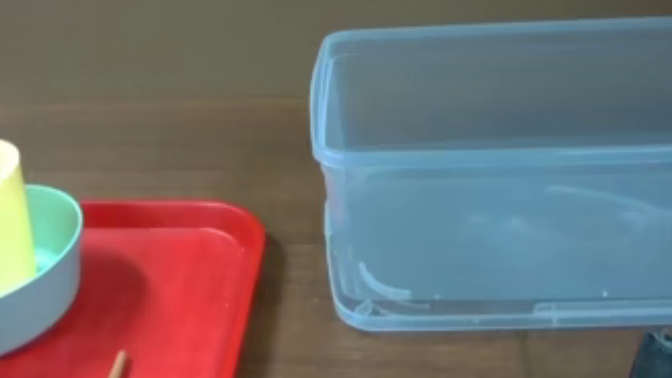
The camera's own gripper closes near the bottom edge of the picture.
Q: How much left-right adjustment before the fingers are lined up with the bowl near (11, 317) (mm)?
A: Just about 153 mm left.
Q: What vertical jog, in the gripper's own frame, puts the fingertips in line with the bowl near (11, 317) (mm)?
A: It's 162 mm down in the gripper's frame.
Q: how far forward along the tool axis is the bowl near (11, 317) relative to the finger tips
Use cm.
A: About 19.3 cm, forward only.
